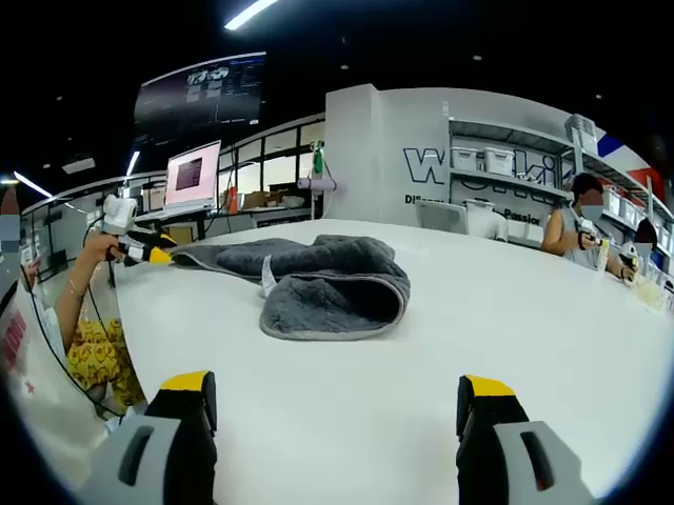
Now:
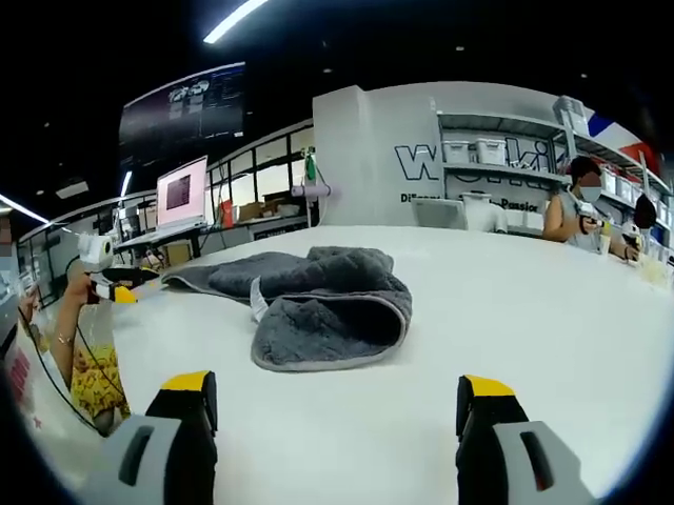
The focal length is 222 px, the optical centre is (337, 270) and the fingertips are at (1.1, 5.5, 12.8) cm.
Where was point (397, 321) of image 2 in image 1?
[396, 301]
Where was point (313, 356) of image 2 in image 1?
[318, 327]
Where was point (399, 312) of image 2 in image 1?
[398, 293]
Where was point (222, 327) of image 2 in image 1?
[229, 302]
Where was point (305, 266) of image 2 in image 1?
[314, 249]
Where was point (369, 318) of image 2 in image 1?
[371, 297]
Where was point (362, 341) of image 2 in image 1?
[364, 317]
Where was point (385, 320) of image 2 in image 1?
[386, 299]
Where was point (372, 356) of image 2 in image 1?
[372, 330]
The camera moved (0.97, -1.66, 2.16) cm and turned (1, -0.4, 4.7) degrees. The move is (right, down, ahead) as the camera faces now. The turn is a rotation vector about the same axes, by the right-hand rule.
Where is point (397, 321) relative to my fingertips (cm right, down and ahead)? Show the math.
In image 1: (396, 301)
Lens distortion: small
Without the rotation = (396, 301) rotated by (-1, 0.4, -4.7) degrees = (400, 300)
Disparity in y = 300 − 321 = -21 px
Pixels from centre = 300 − 270 = 30 px
Depth = (focal length × move down − pixels from centre × move ahead) ÷ disparity = (222 × (-1.66) − 30 × 2.16) ÷ (-21) = (-368.52 − 64.8) ÷ (-21) = -433.32 ÷ (-21) = 20.6 cm
Right of the camera ≈ 5.8 cm
Down from the camera ≈ 4.9 cm
Offset = (right, down, depth) − fingertips = (5.8, 4.9, 20.6) − (1.1, 5.5, 12.8) = (4.7, -0.6, 7.8) cm
Between the fingers? no
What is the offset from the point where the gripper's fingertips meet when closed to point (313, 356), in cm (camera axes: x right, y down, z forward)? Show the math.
In image 1: (318, 327)
Lens distortion: too large to triangulate
Estimated depth ≈ 19.0 cm
Right of the camera ≈ -2.2 cm
Down from the camera ≈ 7.7 cm
Offset = (right, down, depth) − fingertips = (-2.2, 7.7, 19.0) − (1.1, 5.5, 12.8) = (-3.3, 2.2, 6.2) cm
Between the fingers? no
